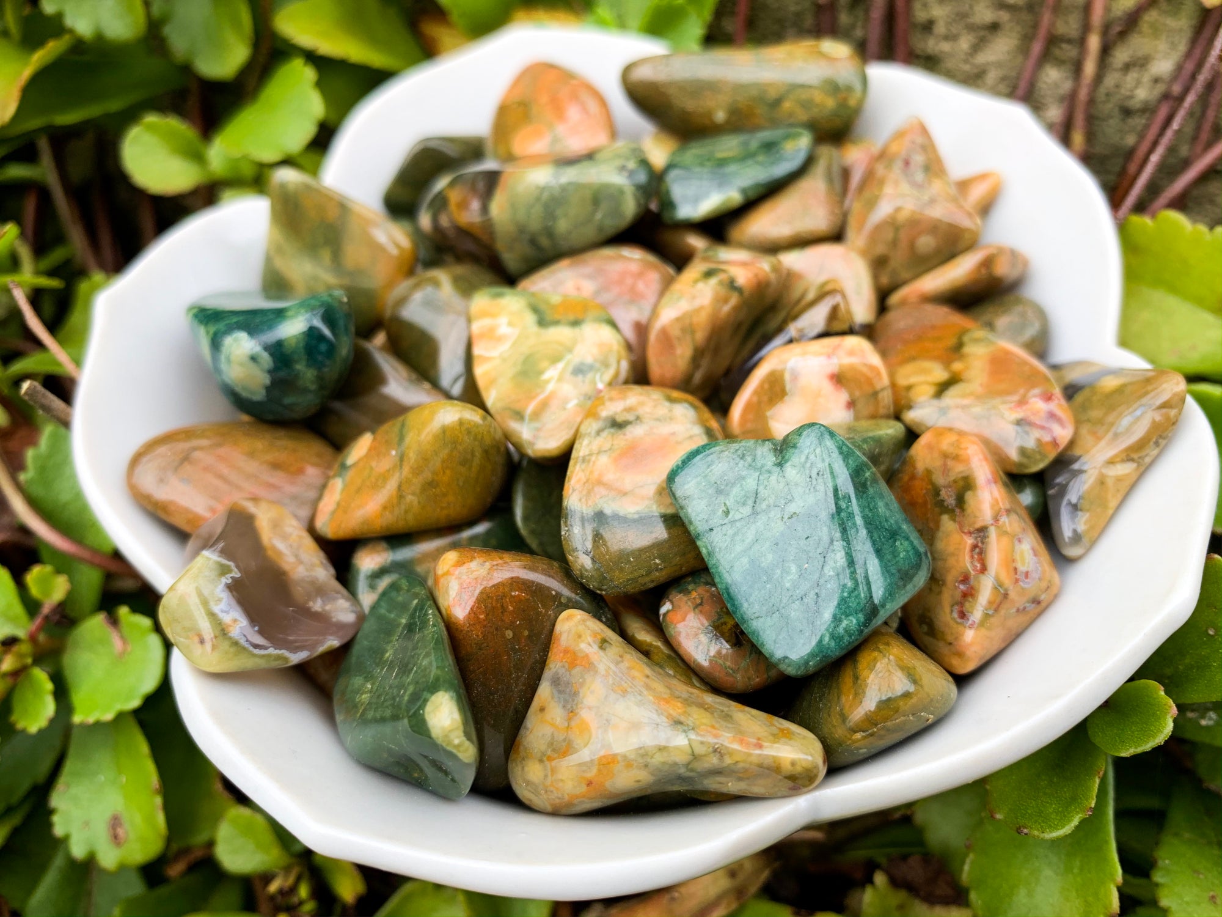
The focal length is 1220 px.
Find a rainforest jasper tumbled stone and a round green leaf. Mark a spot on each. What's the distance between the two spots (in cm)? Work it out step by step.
Rainforest jasper tumbled stone: pixel (644, 731), depth ~ 13.4 cm
Round green leaf: pixel (111, 664), depth ~ 17.5 cm
Gap across the image ~ 7.5 cm
Depth gap = 17.5 - 13.4 = 4.1 cm
Distance = sqrt(gap across the image**2 + depth gap**2) = sqrt(7.5**2 + 4.1**2) = 8.5 cm
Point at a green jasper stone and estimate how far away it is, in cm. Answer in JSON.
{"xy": [799, 540], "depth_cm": 13.8}
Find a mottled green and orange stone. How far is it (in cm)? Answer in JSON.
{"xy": [969, 551], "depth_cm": 14.7}
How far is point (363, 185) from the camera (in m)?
0.199
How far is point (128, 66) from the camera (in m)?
0.215
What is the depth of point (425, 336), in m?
0.176
